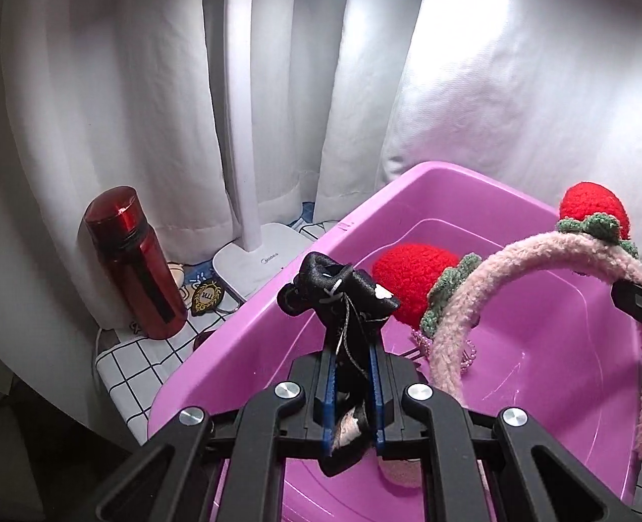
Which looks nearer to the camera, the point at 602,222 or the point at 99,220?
the point at 602,222

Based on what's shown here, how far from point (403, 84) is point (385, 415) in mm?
285

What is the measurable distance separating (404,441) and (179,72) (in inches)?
13.35

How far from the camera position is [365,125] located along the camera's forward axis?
368 mm

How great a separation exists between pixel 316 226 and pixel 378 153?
0.530 feet

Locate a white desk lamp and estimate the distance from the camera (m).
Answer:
(247,118), 0.316 m

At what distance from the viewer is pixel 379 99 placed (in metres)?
0.343

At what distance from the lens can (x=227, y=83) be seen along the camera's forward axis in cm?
27.4

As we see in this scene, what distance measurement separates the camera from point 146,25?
0.206 m

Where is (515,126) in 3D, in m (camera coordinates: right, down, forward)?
(0.199, -0.140, 0.253)

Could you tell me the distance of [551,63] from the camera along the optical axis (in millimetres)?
194

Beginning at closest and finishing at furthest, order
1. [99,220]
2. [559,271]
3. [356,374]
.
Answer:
1. [356,374]
2. [99,220]
3. [559,271]

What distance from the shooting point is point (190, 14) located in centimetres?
21.1

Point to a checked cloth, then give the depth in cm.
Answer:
(141, 360), 32.0 cm

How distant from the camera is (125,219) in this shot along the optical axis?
0.253 metres

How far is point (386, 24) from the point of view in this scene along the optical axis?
26.7 cm

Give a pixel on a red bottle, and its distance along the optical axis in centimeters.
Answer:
(133, 264), 27.4 centimeters

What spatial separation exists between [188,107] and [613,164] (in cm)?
45.1

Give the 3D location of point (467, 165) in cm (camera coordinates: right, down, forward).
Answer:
(15.8, -10.5, 29.9)

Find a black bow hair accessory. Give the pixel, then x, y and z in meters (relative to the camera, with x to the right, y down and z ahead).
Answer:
(335, 295), at (0.005, 0.012, 0.104)

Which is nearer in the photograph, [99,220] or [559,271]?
[99,220]

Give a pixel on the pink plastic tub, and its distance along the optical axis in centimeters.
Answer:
[454, 178], 29.6 centimeters
